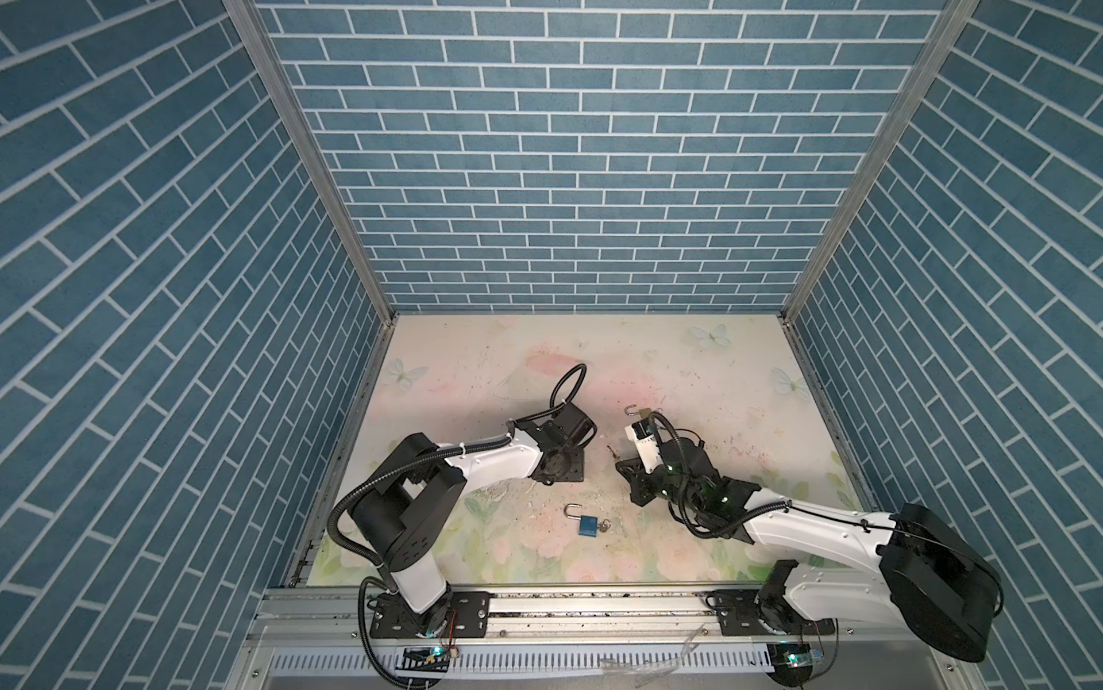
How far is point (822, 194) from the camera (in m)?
0.99
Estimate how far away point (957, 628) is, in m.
0.41
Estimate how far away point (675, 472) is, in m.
0.66
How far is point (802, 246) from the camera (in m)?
1.10
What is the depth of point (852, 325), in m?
1.00
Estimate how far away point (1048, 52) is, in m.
0.60
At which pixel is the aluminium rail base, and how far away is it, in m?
(290, 636), 0.734 m
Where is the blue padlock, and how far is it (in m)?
(588, 525), 0.848 m
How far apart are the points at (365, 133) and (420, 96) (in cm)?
15.6
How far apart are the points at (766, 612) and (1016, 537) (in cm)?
38.6
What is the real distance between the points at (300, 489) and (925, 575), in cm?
102.8
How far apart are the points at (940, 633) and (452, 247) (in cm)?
110.9
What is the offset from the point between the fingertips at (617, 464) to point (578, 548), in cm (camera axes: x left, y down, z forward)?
7.9, 15.9, -1.8
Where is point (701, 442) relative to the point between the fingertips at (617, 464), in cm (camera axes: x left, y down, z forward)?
-13.1, -7.1, -12.1
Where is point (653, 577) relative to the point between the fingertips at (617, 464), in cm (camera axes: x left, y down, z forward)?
-6.3, 20.1, -4.5
